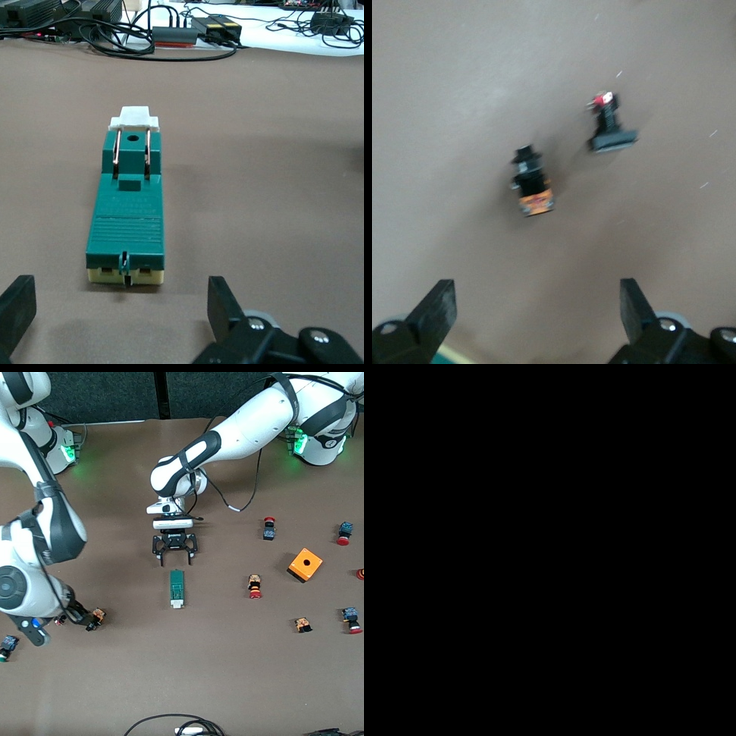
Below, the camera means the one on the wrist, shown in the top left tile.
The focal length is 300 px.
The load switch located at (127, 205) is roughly forty-three millimetres across.
